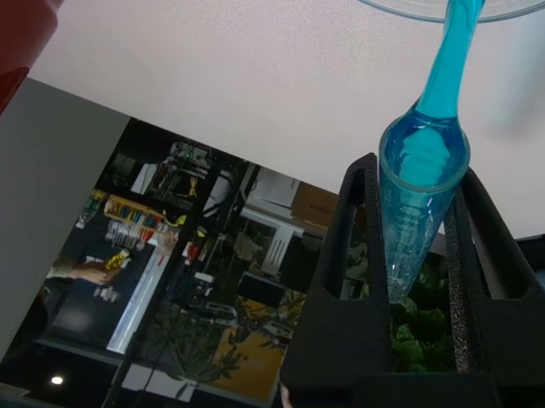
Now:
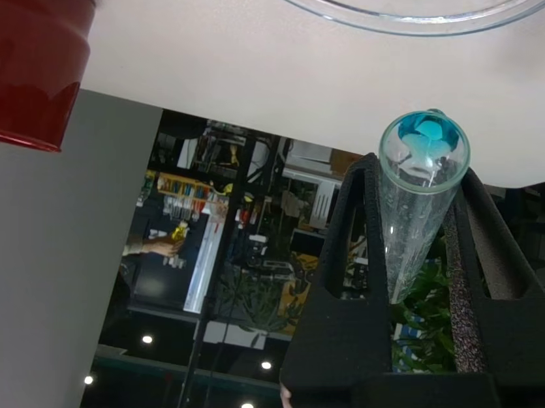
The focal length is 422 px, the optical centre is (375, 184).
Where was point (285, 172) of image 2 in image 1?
[244, 211]
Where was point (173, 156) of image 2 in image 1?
[127, 181]
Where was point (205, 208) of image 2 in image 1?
[153, 239]
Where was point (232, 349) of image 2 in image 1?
[154, 398]
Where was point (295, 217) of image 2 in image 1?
[247, 260]
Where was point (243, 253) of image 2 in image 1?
[185, 291]
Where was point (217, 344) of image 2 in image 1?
[137, 391]
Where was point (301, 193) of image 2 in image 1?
[257, 236]
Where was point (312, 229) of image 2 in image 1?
[263, 274]
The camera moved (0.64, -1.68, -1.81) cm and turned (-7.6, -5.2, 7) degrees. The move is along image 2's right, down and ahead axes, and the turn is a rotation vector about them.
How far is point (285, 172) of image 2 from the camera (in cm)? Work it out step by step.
In image 1: (244, 211)
Lens distortion: small
Without the rotation = (244, 211) rotated by (7.6, 5.2, -7) degrees = (286, 168)
Shift in y = 168 − 172 = -4 px, too small to triangulate
Estimated depth ≈ 287.5 cm
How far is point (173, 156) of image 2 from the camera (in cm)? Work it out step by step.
In image 1: (127, 181)
Lens distortion: small
Without the rotation = (127, 181) rotated by (7.6, 5.2, -7) degrees = (173, 153)
Shift in y = 153 − 156 = -3 px, too small to triangulate
Estimated depth ≈ 277.8 cm
